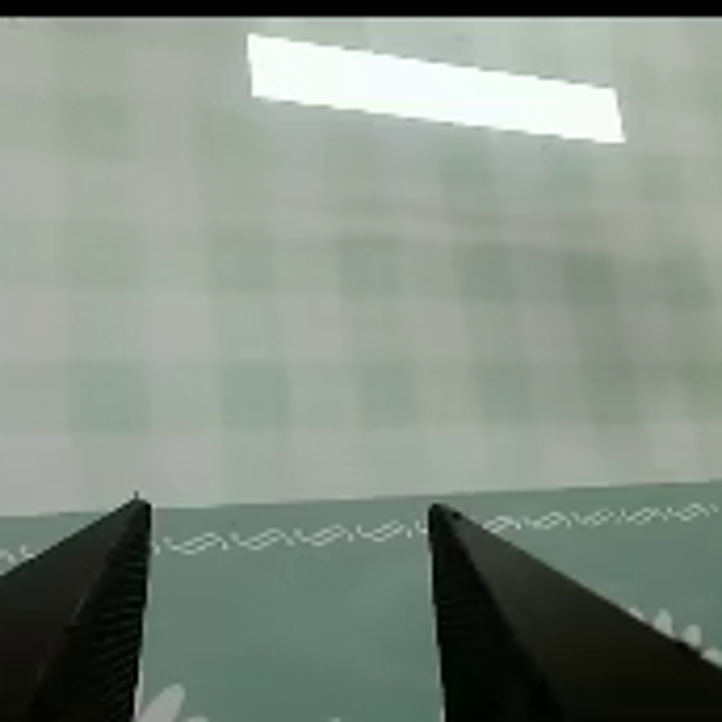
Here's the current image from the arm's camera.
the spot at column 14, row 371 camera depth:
48 cm
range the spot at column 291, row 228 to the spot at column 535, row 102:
21 cm
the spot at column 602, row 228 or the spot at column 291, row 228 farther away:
The spot at column 602, row 228
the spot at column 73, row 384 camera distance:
49 cm
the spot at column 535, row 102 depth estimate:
68 cm
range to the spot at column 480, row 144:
65 cm
